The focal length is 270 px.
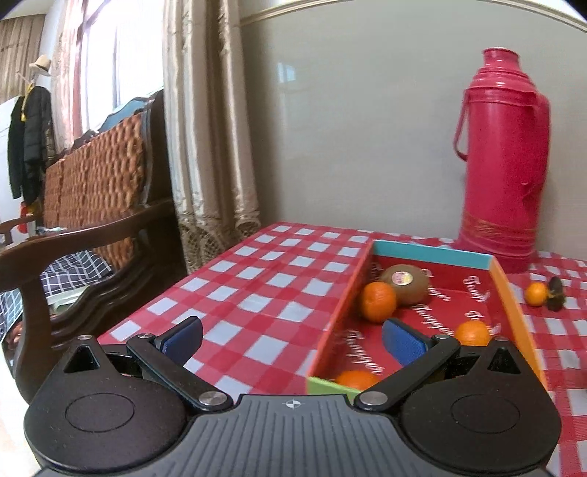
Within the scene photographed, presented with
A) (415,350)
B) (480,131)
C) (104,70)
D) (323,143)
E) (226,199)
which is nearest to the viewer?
(415,350)

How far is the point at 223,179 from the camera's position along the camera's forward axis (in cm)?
60.9

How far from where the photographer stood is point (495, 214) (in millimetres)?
327

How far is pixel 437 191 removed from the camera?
1.606 ft

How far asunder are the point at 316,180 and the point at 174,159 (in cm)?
33.6

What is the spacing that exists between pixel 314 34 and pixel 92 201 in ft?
3.015

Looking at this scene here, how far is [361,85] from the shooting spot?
18.89 inches

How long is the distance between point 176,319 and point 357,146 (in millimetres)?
472

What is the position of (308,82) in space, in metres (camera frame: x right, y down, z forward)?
(0.033, -0.382, 0.526)

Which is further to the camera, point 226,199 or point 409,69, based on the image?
point 226,199

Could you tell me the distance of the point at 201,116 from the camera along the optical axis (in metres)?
0.521

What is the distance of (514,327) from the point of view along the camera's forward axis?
18.2cm

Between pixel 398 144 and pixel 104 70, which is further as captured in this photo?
pixel 104 70

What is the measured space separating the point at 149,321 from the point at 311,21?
671mm

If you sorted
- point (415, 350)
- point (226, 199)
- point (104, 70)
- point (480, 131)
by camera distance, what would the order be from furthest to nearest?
point (104, 70)
point (226, 199)
point (480, 131)
point (415, 350)

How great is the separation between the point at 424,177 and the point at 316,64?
0.338 m

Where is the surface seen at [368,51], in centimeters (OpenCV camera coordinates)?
(15.6, -41.8, 43.9)

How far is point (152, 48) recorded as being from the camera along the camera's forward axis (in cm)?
80.4

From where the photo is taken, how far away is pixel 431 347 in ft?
0.298

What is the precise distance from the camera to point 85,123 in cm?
123.1

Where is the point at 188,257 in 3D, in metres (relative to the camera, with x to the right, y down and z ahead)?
(-0.264, 0.009, 0.650)

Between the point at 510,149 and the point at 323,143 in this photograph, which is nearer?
the point at 510,149

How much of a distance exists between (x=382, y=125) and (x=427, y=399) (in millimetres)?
550
